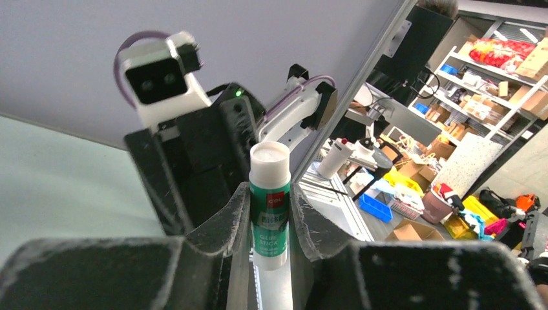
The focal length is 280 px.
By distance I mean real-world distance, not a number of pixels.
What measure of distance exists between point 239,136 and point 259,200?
0.109 m

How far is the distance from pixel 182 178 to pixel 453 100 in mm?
4517

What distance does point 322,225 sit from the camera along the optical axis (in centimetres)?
8.9

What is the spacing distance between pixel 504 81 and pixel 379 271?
4.413 meters

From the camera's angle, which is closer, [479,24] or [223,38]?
[223,38]

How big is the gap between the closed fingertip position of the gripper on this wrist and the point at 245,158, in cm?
9.0

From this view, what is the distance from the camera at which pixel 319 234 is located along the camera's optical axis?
0.081 metres

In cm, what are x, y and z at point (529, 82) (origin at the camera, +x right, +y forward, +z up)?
(284.3, 308.6, 81.1)

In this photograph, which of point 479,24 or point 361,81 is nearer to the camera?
point 361,81

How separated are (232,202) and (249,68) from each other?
2.295ft

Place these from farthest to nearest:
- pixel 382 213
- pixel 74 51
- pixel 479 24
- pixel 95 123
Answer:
pixel 479 24 > pixel 382 213 > pixel 95 123 > pixel 74 51

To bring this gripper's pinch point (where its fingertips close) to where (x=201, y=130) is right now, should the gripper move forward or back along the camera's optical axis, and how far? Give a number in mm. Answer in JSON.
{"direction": "forward", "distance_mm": 84}

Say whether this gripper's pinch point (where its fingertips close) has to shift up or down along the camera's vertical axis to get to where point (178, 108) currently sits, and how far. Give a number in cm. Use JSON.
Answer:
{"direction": "up", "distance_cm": 5.9}

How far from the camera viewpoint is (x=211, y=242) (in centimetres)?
7.4

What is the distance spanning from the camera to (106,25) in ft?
2.145

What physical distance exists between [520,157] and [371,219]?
220.4 cm

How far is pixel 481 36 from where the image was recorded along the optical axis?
392.3cm

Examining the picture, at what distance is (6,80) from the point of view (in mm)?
685

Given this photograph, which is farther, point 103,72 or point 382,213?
point 382,213

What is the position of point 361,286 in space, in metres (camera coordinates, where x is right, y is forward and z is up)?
(0.009, 0.030, -0.014)

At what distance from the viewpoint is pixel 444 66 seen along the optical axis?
4.143 m

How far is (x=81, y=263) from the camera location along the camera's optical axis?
0.032m

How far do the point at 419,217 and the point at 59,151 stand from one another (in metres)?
3.424

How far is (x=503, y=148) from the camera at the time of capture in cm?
331.6

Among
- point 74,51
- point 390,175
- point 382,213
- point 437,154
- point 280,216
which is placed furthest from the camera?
point 437,154

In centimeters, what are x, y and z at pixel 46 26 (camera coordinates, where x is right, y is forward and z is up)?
(-53.1, 63.8, 29.8)

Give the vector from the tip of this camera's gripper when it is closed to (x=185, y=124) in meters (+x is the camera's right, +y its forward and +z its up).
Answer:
(-0.073, 0.081, 0.044)
